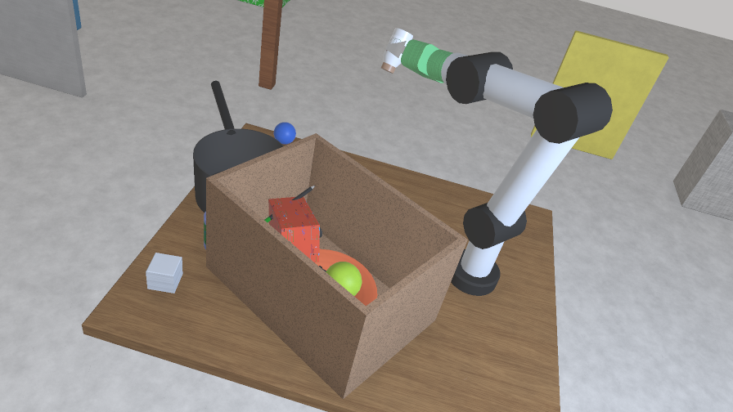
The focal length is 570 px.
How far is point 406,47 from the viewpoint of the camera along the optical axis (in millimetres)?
1142

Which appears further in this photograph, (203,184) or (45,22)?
(45,22)

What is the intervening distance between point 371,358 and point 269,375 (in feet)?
0.58

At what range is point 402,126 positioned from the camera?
2.87 m

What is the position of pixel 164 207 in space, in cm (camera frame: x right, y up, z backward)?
(-74.9, -0.5, -212.1)

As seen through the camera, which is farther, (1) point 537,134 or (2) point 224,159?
(2) point 224,159

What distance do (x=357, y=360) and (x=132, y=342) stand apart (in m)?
0.39

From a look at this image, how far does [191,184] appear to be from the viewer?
7.370 ft

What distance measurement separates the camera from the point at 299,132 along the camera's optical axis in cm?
265.9

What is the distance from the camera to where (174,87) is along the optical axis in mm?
2767

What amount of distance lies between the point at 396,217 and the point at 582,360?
1196mm

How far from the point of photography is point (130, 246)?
1.95m

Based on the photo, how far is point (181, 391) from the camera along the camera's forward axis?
5.175 ft

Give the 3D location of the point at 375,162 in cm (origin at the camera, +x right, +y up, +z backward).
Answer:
(2.5, 11.4, -149.0)

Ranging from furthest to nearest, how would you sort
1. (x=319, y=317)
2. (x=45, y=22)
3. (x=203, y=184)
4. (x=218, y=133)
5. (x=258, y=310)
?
(x=45, y=22)
(x=218, y=133)
(x=203, y=184)
(x=258, y=310)
(x=319, y=317)

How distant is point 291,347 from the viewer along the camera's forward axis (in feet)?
3.29

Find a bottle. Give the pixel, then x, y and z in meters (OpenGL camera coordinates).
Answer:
[391, 57], at (0.053, 0.316, -1.215)

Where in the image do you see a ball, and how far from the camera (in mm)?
(285, 132), 1438 mm

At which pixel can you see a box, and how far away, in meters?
(296, 224), 0.988 meters

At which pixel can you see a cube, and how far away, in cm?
[164,272], 102.3 cm

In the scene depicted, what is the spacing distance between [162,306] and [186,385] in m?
0.67
